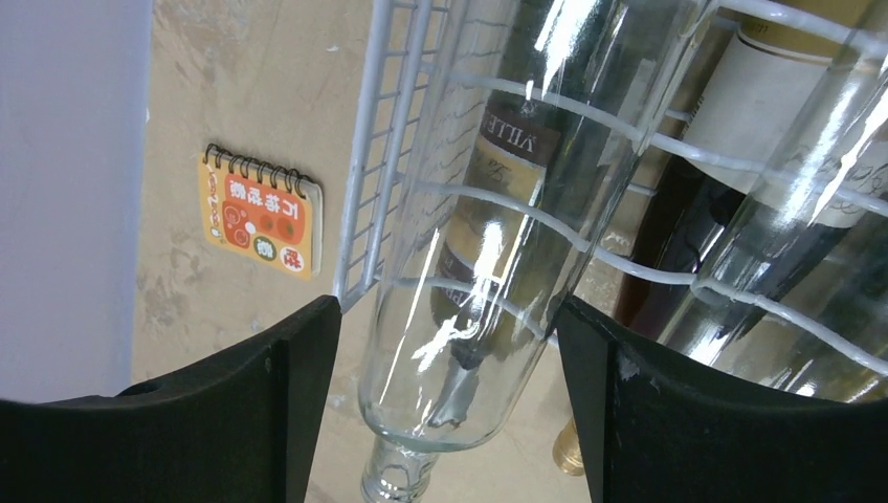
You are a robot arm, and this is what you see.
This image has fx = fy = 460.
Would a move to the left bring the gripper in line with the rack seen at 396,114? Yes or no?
yes
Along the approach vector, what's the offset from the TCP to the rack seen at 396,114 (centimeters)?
5cm
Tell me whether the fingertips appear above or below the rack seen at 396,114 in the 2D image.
below
